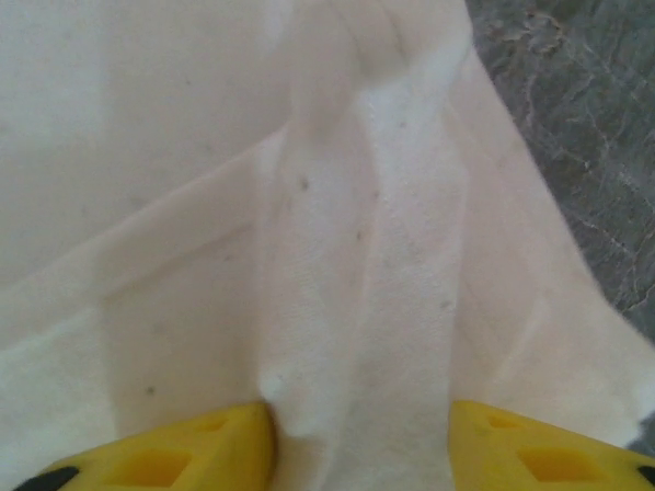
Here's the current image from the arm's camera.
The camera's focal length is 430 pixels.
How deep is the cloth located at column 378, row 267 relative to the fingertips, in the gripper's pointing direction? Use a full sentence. Ignoring sideways offset, the cloth located at column 378, row 267 is ahead of the fingertips along the approach axis by 15 mm.
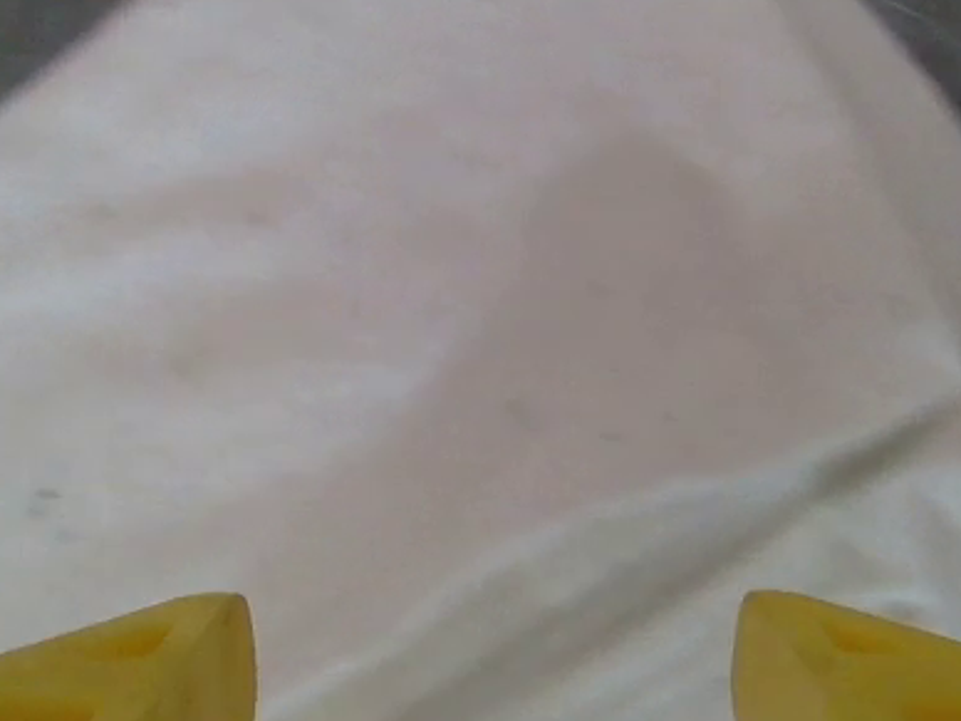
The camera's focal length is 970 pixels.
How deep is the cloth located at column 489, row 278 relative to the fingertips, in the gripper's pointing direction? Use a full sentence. Ignoring sideways offset, the cloth located at column 489, row 278 is ahead of the fingertips along the approach axis by 68 mm.
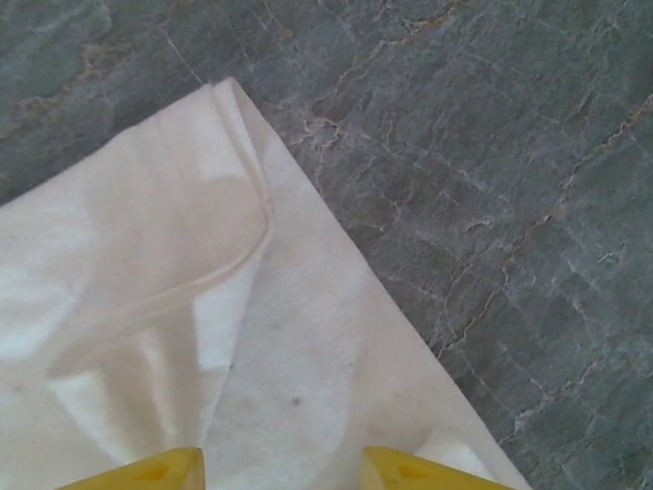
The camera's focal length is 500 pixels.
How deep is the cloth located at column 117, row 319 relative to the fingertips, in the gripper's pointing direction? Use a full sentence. Ignoring sideways offset, the cloth located at column 117, row 319 is ahead of the fingertips along the approach axis by 50 mm.
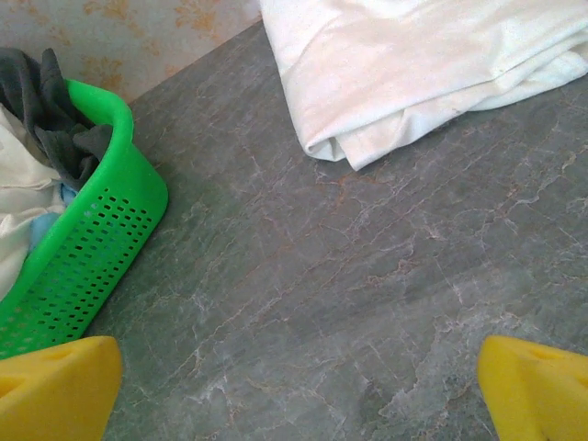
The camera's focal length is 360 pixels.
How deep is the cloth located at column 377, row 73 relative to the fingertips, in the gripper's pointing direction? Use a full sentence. Ignoring sideways offset, the cloth located at column 377, row 73 is ahead of the fingertips along the approach axis by 230 mm.
